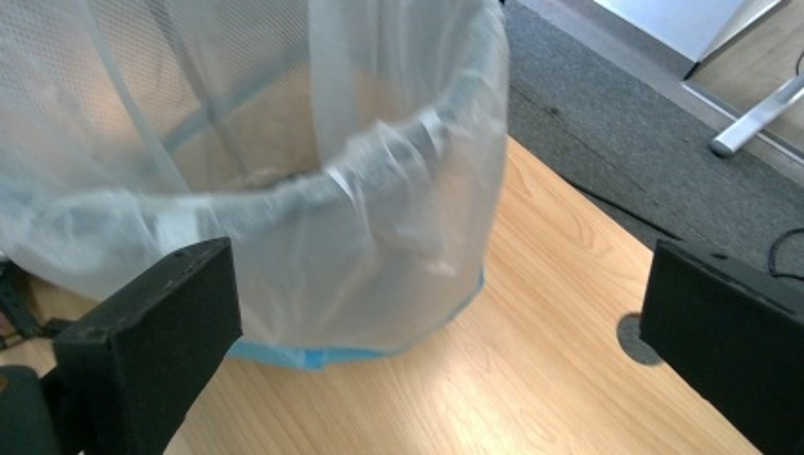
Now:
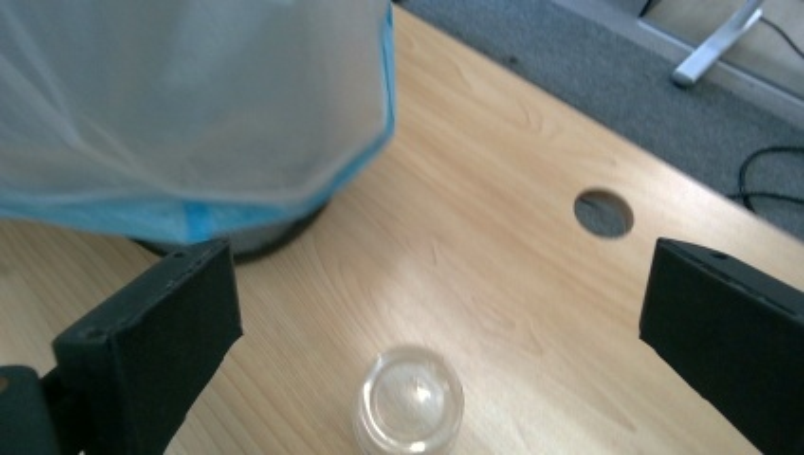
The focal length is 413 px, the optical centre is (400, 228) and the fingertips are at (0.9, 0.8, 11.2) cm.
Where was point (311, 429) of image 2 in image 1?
out of view
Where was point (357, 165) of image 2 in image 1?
[449, 317]
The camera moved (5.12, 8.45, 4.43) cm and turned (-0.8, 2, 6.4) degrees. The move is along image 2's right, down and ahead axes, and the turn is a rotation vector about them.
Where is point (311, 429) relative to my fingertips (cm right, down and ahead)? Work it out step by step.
In image 1: out of view, so can't triangulate
Depth by eye ~ 26.4 cm
Right of the camera ~ -5.7 cm
Down from the camera ~ 13.0 cm
From the fingertips = (right, down, depth) - fingertips = (-5.7, 13.0, 26.4) - (0.9, 0.8, 11.2) = (-6.6, 12.2, 15.2) cm
Between the fingers? no
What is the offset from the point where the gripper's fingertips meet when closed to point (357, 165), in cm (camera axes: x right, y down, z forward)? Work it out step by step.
In image 1: (449, 317)
Lens distortion: small
Corrected for the turn = (449, 317) rotated by (0.8, -2, -6.4) degrees = (444, 305)
Shift in y = 305 - 165 = 140 px
Pixels from centre = 305 - 228 = 77 px
Depth = (focal length * move down - pixels from centre * move ahead) / shift = (413 * 8.45 - 77 * 4.43) / 140 = (3489.85 - 341.11) / 140 = 3148.74 / 140 = 22.5 cm
Right of the camera = (x - centre x) * depth / focal length = (357 - 400) * 22.5 / 413 = -2.3 cm
Down from the camera = (y - centre y) * depth / focal length = (165 - 228) * 22.5 / 413 = -3.4 cm
From the fingertips = (right, down, depth) - fingertips = (-2.3, -3.4, 22.5) - (0.9, 0.8, 11.2) = (-3.2, -4.2, 11.3) cm
Between the fingers? no
